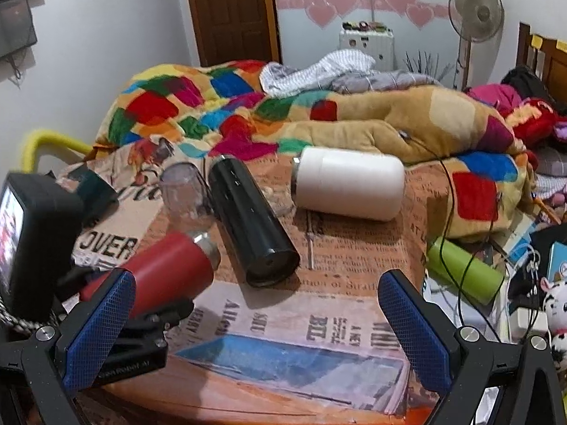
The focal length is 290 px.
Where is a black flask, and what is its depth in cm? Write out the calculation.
Pixel: (251, 223)
Opposite edges: (225, 230), (272, 208)
Size in pixels = sqrt((272 - 225)**2 + (230 - 208)**2) = 52 px
Physical size ~ 6.1 cm
Depth = focal length * physical size / size in pixels = 290 * 6.1 / 52 = 34.0 cm
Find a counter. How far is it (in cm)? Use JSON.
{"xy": [310, 392], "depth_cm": 22.0}
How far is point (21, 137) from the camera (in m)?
1.094
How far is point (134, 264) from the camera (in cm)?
21.6
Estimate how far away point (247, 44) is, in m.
2.626
